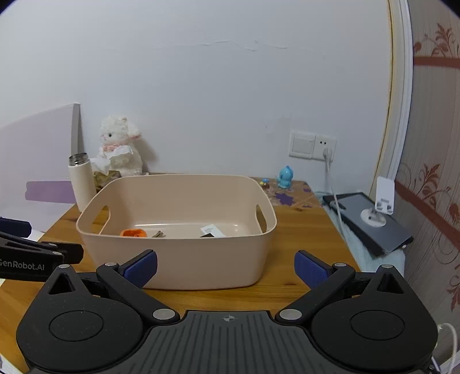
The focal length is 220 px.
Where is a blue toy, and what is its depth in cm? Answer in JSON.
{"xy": [285, 176], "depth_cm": 66.5}
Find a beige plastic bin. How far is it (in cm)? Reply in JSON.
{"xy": [184, 259], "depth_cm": 26.9}
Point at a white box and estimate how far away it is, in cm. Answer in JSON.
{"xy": [212, 229], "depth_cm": 44.1}
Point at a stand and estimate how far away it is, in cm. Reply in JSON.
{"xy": [371, 218], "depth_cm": 59.7}
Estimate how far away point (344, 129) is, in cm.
66.3
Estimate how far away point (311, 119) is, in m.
0.656
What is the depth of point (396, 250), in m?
0.512
